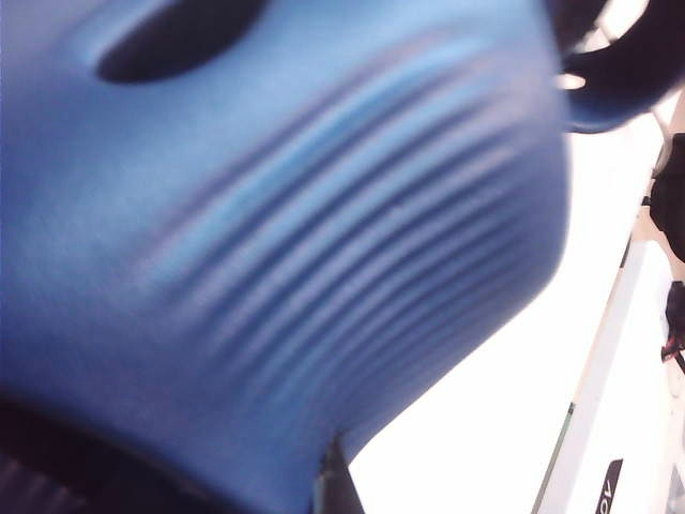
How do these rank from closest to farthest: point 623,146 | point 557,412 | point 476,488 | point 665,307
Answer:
point 476,488 < point 557,412 < point 623,146 < point 665,307

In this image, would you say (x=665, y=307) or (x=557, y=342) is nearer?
(x=557, y=342)

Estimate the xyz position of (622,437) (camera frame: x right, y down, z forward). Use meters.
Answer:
(0.238, 0.157, 0.429)

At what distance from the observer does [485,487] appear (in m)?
0.25

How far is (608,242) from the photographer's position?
403 millimetres

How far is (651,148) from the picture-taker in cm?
50.9

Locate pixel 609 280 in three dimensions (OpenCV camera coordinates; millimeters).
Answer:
(211, 18, 399)

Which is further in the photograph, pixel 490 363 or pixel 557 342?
pixel 557 342

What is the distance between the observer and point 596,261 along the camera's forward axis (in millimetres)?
381

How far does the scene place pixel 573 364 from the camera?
340 mm

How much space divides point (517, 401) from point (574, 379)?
82 mm

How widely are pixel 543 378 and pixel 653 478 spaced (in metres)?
0.30

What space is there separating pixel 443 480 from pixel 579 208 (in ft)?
0.76

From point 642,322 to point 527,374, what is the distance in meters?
0.28

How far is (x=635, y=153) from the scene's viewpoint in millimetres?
473

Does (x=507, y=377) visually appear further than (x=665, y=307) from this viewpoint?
No

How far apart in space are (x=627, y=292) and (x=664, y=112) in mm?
218

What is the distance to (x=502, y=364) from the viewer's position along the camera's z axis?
0.27 meters

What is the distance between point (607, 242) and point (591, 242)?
0.122 feet

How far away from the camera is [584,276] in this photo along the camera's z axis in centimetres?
36.1

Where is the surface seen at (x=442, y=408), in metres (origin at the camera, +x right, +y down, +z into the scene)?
(0.043, 0.071, 0.229)

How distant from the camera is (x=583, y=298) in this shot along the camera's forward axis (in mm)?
358

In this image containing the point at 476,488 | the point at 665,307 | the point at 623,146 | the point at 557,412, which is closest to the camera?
the point at 476,488
